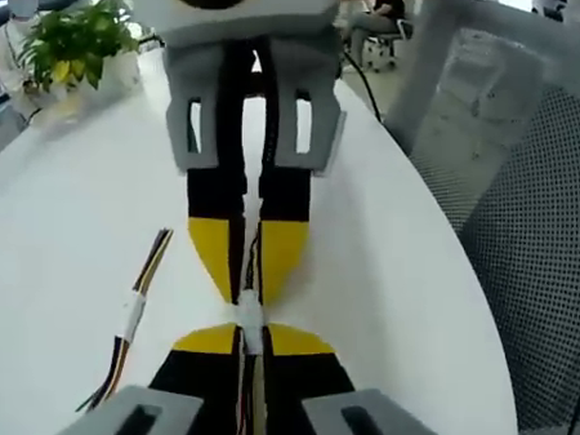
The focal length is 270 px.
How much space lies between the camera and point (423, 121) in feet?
0.801

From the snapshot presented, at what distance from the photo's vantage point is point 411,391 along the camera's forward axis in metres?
0.108

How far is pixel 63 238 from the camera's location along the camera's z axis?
207 mm

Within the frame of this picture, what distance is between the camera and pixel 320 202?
0.697 feet

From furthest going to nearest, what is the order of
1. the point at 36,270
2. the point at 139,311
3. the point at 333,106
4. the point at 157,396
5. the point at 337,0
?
the point at 36,270
the point at 139,311
the point at 333,106
the point at 337,0
the point at 157,396

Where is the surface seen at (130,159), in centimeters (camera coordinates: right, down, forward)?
(-20.3, -7.3, 30.0)

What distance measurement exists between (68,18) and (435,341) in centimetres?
83.2

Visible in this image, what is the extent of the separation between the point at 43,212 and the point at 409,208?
41.3 cm

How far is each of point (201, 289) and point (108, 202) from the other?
16.7cm

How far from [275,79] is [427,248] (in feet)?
0.471

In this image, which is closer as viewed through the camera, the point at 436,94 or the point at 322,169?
the point at 322,169

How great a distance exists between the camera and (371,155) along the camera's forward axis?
0.251 meters

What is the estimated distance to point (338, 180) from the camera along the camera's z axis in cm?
22.9

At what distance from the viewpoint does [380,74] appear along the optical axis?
8.997 feet

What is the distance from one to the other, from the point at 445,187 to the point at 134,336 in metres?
0.268

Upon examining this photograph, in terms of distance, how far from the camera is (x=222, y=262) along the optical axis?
12.5 centimetres

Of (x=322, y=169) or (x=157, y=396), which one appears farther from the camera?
(x=322, y=169)

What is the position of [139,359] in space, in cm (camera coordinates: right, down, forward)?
(-8.6, 8.7, 12.8)

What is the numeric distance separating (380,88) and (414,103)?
8.441ft

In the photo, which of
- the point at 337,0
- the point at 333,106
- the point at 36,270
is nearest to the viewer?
the point at 337,0

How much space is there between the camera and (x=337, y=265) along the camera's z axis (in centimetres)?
16.9

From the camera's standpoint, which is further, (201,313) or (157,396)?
(201,313)

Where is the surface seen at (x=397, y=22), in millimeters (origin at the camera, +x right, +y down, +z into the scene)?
(1325, -2162, 2349)
